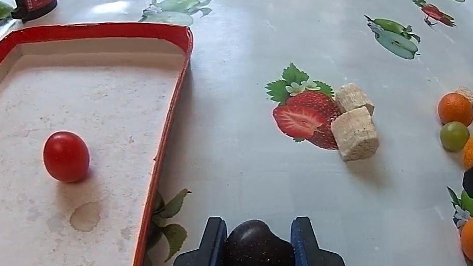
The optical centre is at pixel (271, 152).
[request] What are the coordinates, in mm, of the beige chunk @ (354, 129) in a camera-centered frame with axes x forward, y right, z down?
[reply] (208, 66, -11)
